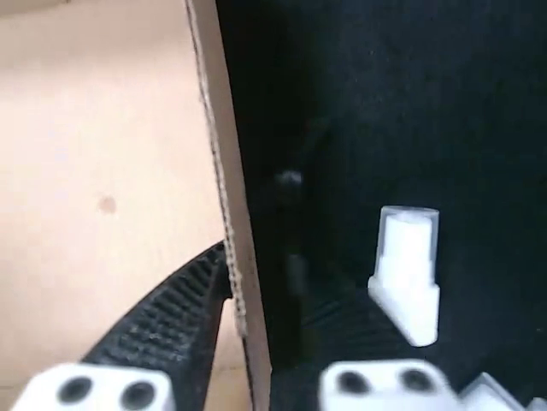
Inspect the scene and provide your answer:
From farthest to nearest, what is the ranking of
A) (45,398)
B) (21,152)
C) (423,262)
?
1. (21,152)
2. (423,262)
3. (45,398)

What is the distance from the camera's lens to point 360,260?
0.14 m

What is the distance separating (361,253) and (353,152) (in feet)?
0.12

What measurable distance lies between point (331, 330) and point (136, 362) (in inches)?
1.77

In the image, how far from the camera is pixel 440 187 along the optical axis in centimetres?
12.9

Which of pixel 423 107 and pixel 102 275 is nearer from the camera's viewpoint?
pixel 423 107

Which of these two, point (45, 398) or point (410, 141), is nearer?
point (45, 398)

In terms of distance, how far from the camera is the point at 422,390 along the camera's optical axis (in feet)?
0.25

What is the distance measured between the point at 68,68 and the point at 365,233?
12.0 cm

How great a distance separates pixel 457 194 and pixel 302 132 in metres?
0.06

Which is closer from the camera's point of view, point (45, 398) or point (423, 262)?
point (45, 398)

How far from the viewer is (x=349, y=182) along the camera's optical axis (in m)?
0.13

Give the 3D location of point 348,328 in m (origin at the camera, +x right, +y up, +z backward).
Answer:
(0.019, -0.031, -0.094)

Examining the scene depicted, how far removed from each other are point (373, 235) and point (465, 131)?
0.147ft

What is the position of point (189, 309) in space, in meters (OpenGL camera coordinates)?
(-0.020, -0.028, -0.100)

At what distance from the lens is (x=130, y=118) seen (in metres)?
0.14

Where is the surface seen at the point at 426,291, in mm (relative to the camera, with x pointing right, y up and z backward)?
(48, -27, -118)

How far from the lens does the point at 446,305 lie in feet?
0.44

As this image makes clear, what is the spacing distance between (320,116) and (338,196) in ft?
0.09

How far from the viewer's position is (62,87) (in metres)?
0.14

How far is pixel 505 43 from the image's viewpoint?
0.398 ft

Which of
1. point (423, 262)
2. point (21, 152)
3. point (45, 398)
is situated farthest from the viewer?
point (21, 152)

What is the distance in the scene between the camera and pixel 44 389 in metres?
0.07
